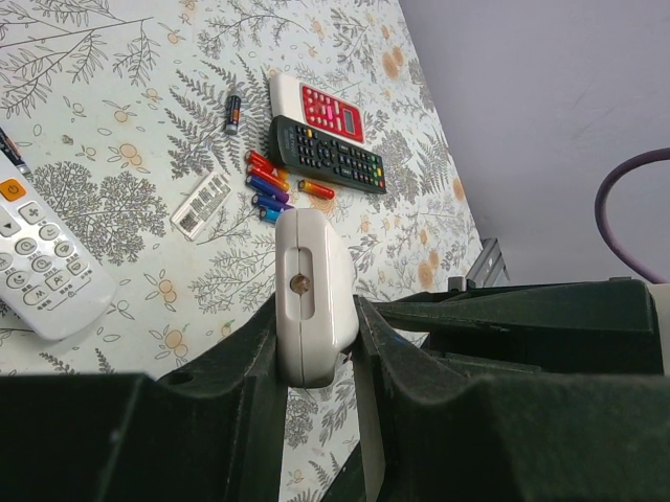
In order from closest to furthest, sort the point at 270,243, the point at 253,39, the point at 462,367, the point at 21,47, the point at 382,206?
the point at 462,367, the point at 21,47, the point at 270,243, the point at 253,39, the point at 382,206

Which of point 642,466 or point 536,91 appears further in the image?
point 536,91

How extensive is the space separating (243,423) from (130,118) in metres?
0.276

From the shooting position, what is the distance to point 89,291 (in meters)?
0.224

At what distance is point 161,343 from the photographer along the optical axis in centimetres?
27.3

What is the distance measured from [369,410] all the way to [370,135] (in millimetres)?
465

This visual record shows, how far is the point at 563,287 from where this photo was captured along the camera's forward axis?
172mm

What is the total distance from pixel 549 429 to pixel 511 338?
16.3cm

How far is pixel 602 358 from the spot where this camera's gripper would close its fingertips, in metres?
0.120

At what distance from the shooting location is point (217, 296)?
31.1 cm

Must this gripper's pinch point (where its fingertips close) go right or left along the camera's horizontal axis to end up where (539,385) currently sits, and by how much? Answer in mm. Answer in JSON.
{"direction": "right", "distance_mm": 19}

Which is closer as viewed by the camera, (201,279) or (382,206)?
(201,279)

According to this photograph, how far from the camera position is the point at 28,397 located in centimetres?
3.3

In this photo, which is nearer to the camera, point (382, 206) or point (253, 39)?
point (253, 39)

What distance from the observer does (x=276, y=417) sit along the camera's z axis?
0.106m

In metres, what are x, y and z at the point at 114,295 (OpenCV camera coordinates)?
(-0.122, 0.023, 0.235)

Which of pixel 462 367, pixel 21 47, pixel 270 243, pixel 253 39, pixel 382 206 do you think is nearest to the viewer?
pixel 462 367

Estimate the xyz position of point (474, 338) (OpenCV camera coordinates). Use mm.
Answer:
(67, 38, 186)

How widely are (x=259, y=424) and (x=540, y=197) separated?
74.5cm

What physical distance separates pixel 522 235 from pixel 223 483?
78.8cm

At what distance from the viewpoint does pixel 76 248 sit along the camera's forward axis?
223 millimetres

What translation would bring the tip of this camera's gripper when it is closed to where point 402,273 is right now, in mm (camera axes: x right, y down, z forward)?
(97, 6, 369)

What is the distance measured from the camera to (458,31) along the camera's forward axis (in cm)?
66.5

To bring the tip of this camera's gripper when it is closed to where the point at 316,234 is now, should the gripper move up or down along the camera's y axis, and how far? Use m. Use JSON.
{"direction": "up", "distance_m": 0.023}

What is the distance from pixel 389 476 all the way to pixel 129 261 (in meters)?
0.244

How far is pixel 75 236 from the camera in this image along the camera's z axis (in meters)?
0.225

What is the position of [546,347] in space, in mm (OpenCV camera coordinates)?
(94, 40, 173)
